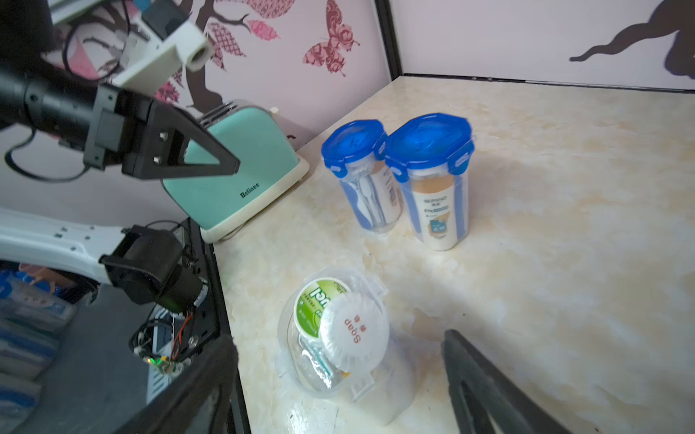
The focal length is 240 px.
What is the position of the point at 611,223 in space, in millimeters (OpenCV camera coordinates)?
(306, 16, 272)

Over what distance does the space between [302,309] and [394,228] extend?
23.7cm

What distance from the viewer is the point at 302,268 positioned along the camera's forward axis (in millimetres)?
399

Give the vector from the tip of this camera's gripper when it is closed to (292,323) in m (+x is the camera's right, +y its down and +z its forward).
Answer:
(-0.035, 0.029, 0.086)

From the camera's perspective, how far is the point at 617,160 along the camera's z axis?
0.318 metres

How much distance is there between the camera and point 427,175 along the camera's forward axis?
242mm

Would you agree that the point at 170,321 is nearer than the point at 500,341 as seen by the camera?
No

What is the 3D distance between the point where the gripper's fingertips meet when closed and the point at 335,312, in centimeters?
6.8

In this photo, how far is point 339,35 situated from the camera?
684 mm

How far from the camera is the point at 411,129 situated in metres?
0.277

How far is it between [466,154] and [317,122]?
23.31 inches

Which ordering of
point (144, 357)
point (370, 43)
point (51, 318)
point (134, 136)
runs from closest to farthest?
point (134, 136) < point (144, 357) < point (51, 318) < point (370, 43)

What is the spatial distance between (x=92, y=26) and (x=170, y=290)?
52.0cm

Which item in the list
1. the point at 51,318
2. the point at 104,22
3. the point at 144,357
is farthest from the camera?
the point at 51,318

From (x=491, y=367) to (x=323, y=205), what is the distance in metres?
0.417

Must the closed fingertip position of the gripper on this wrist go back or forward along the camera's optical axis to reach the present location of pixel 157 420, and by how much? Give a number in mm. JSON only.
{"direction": "back", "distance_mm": 34}

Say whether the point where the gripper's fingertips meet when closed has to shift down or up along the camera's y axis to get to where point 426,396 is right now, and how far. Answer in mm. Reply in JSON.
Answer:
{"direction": "down", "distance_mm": 118}

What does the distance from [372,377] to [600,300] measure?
0.248 meters

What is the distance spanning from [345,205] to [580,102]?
429 mm

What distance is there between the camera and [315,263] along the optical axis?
1.300 ft

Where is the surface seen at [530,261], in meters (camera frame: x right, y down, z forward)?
(0.220, 0.056, 0.277)

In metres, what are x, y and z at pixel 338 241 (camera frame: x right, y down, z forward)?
(0.001, 0.051, 0.407)

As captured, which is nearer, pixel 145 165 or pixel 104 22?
pixel 145 165

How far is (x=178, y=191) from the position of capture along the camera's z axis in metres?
0.463

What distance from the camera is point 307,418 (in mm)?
258

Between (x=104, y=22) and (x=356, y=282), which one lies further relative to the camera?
(x=104, y=22)

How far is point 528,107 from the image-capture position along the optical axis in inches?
17.71
